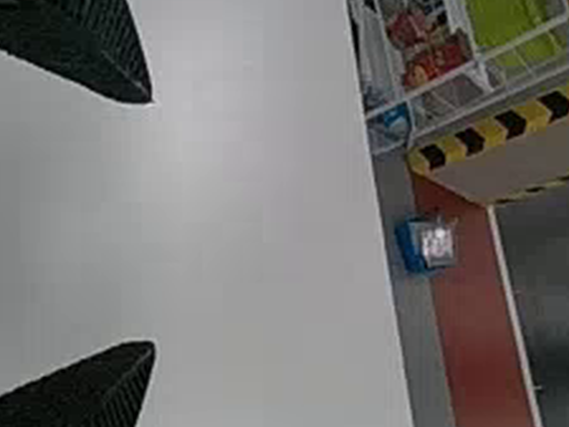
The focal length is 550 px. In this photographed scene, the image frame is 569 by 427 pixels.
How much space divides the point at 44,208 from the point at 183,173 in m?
0.097

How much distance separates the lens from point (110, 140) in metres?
0.344

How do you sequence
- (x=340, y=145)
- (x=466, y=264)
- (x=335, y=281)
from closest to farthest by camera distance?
1. (x=335, y=281)
2. (x=340, y=145)
3. (x=466, y=264)

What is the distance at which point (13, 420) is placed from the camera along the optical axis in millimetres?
143

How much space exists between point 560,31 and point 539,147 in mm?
903

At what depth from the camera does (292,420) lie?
37.2cm

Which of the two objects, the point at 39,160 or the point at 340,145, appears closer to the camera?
the point at 39,160

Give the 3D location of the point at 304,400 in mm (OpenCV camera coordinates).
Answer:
(15, 132, 387)

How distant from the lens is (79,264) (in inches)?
12.01

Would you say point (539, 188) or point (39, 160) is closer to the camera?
point (39, 160)

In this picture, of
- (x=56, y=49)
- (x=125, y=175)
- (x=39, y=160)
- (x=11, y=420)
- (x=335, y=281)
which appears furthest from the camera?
(x=335, y=281)

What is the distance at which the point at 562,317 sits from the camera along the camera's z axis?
11.493 feet

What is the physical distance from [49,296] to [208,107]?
0.184 metres

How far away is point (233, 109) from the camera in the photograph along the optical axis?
0.434 m

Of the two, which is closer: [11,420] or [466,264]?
[11,420]

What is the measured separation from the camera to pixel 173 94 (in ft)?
1.288

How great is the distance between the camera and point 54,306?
28.9cm

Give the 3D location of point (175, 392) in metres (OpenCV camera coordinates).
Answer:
(-0.060, 0.101, 0.319)

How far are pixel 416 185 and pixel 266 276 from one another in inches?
86.61

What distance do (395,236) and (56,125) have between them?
194.9 centimetres

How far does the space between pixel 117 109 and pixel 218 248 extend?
10.7 cm

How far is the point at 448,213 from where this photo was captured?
2.662m

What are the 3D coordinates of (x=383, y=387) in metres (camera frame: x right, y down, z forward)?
(0.083, 0.147, 0.454)
